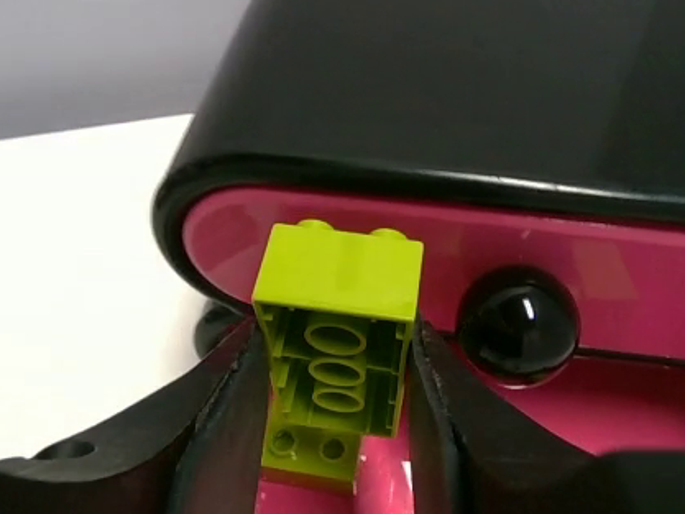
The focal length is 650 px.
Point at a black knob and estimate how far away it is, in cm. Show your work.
Position in the image: (518, 324)
Edges: (477, 283), (559, 365)
Size in pixels = √((559 - 477)² + (365 - 283)²) = 116 px
True size ≈ 2.8 cm
Distance from the camera = focal length · true size / size in pixels = 650 · 2.8 / 116 = 15.7 cm
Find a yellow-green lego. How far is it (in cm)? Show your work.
Position in the image: (335, 294)
Edges: (258, 317), (410, 336)
Size in pixels = √((410 - 258)² + (336 - 317)²) = 153 px
True size ≈ 3.1 cm
Distance from the camera = focal length · true size / size in pixels = 650 · 3.1 / 153 = 13.2 cm
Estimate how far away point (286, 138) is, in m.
0.157
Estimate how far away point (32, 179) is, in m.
0.407
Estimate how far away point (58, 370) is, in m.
0.320
